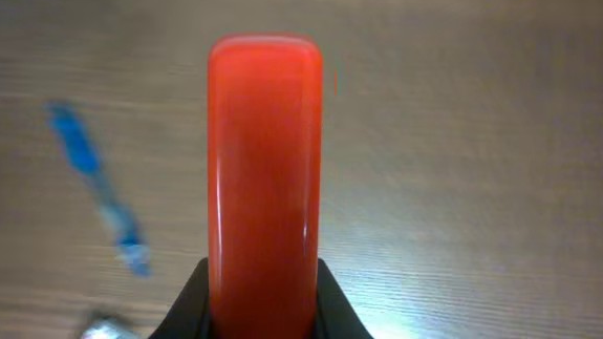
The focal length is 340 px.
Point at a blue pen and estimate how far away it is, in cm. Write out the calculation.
Pixel: (65, 122)
Opposite edges: (54, 102), (147, 275)
Size in the image = √((147 − 54)² + (275 − 102)²) = 196 px
True size ≈ 14.9 cm
Distance from the camera = focal length × true size ÷ size in the image = 340 × 14.9 ÷ 196 = 25.8 cm
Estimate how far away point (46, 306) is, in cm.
25.7
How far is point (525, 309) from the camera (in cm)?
27.3
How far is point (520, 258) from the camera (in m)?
0.272
